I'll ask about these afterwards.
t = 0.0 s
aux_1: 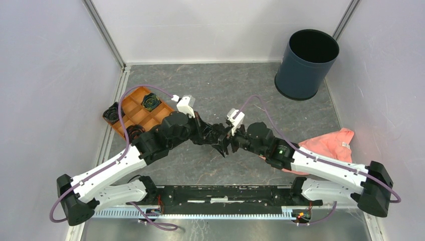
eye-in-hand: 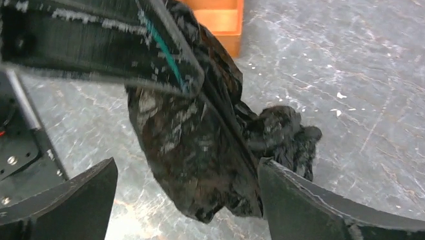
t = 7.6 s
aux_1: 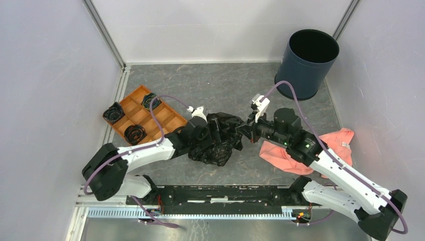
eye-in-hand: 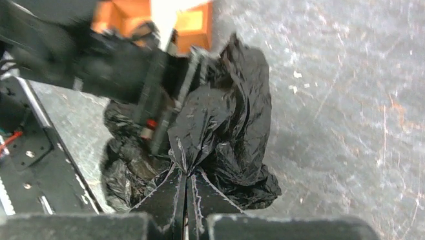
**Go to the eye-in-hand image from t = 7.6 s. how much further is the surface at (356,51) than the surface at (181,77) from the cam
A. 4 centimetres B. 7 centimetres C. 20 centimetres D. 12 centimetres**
C.

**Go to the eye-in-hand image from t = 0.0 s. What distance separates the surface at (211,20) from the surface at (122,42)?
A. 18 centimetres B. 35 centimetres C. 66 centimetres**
B.

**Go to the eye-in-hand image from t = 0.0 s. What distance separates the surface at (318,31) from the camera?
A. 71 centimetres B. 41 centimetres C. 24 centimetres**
B.

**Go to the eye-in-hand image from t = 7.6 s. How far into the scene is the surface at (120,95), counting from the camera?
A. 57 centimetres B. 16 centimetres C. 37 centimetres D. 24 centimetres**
D.

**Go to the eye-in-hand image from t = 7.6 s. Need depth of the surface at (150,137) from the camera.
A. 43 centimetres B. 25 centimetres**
B.

